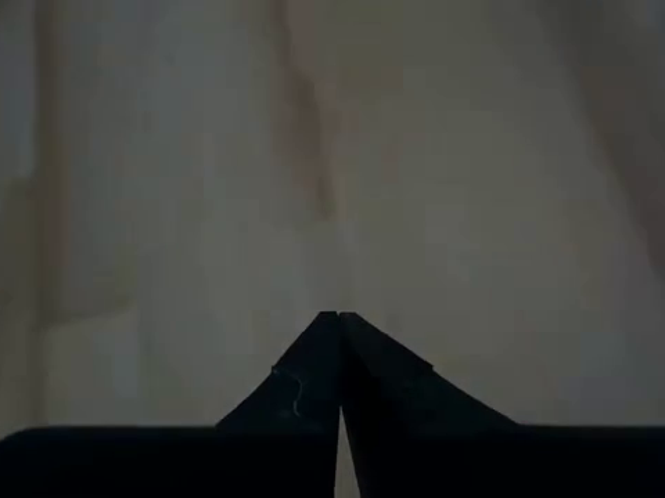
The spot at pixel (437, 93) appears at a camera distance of 20 cm.
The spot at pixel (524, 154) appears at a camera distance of 19 cm.
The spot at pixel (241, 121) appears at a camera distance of 21 cm.
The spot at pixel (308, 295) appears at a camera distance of 18 cm.
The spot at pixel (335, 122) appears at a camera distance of 20 cm.
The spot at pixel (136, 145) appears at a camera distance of 21 cm.
